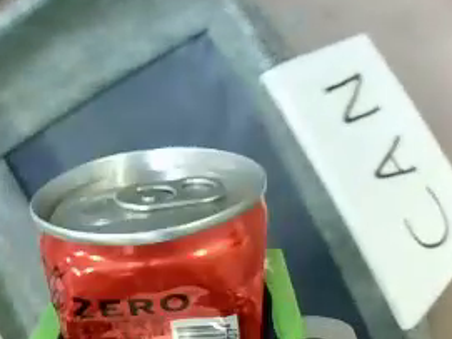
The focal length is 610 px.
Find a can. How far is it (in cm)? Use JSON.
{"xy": [152, 241], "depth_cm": 10.9}
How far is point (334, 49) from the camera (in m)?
0.28
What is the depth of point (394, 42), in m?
0.32
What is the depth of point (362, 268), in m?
0.32
